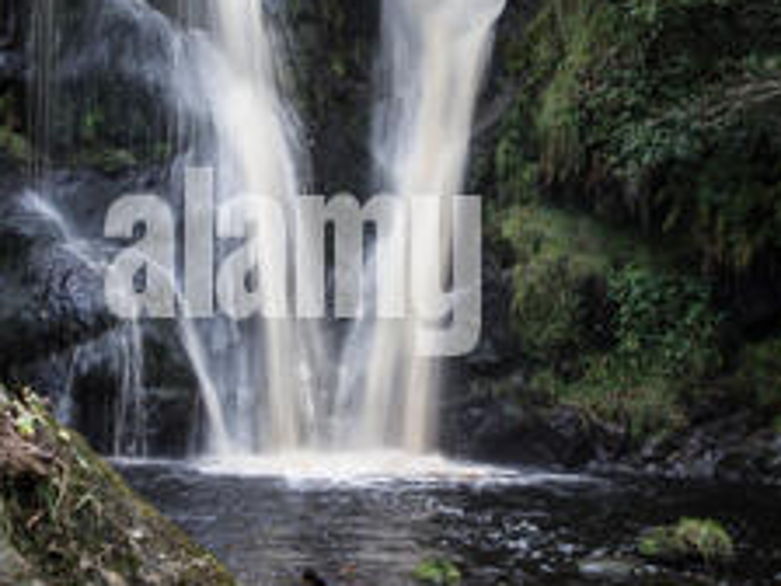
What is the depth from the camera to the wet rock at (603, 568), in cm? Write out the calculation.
Edge pixels: (577, 567), (638, 569)
Real size across the view ≈ 38.6 cm
Apparent size = √((638 − 577)² + (569 − 567)²) = 61 px
Focal length ≈ 1010 px
Depth = focal length × real size ÷ apparent size = 1010 × 38.6 ÷ 61 = 639.1 cm
